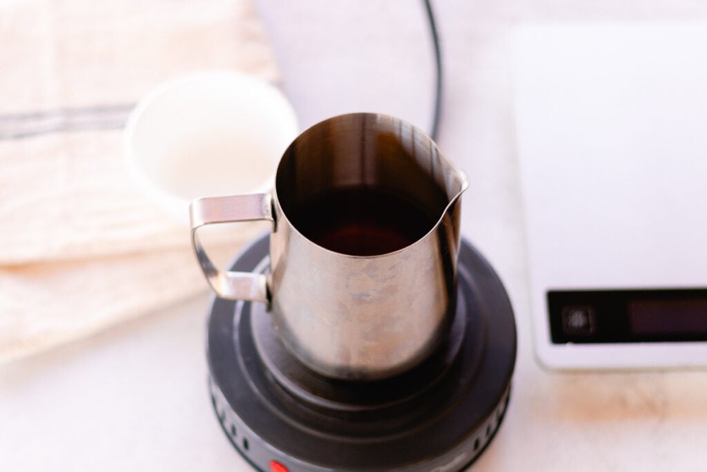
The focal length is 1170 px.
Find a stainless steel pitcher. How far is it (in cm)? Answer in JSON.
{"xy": [349, 285], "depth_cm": 45.2}
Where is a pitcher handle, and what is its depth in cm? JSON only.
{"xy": [231, 214], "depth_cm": 46.4}
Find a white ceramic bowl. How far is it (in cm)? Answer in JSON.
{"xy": [207, 138], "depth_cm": 63.8}
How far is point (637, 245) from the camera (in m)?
0.586
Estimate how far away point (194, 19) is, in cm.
66.9
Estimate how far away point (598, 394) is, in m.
0.575
